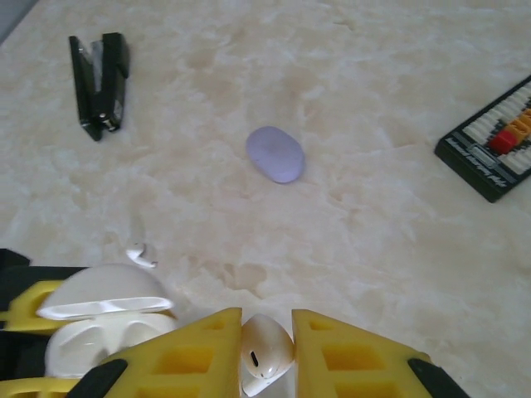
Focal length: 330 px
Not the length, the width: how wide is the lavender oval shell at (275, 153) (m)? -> It's about 0.043 meters across.
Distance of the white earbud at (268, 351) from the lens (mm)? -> I'd estimate 91 millimeters.
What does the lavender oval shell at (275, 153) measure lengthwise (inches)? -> Best guess, 2.5 inches.
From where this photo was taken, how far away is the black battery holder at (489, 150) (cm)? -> Looks like 26.9 centimeters.
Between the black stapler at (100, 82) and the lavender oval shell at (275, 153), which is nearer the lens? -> The lavender oval shell, by the look of it.
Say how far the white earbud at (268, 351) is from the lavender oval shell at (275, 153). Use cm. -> I get 22.4 centimeters.
